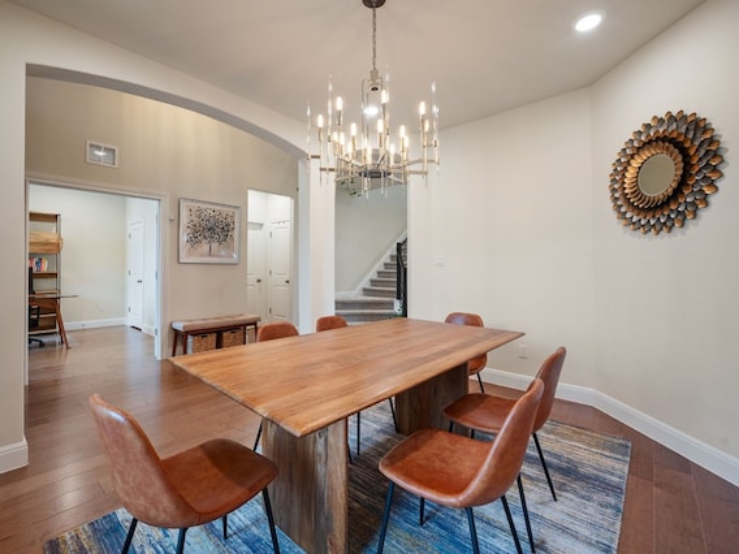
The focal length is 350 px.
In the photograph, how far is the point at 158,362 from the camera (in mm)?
4326

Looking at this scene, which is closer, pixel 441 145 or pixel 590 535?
pixel 590 535

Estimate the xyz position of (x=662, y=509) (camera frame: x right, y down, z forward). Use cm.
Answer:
(147, 117, 181)

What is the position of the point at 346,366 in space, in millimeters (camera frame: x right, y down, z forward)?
(-109, 411, 1590)

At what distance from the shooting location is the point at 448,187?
4022mm

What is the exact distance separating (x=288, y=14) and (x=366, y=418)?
9.63ft

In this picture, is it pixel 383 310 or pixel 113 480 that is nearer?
pixel 113 480

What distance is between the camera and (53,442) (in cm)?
230

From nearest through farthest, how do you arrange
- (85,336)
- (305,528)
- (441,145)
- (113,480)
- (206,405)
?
1. (113,480)
2. (305,528)
3. (206,405)
4. (441,145)
5. (85,336)

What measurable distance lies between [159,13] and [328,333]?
7.58ft

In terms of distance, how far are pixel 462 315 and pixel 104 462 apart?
284cm

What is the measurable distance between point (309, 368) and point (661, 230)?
8.73 ft

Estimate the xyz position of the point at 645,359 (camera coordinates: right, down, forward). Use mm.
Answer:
(2069, 621, 2690)

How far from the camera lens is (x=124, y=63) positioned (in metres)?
2.46

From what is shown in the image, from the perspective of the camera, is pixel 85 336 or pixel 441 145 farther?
pixel 85 336

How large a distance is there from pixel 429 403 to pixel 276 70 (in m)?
2.86

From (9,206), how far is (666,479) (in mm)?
4207

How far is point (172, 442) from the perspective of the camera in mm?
2359

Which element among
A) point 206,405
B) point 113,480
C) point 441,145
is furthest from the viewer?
point 441,145

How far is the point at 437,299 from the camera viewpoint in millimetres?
4105

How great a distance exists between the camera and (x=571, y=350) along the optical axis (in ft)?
10.8

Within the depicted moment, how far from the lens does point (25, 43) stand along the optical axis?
204 centimetres

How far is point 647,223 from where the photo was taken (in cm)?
264
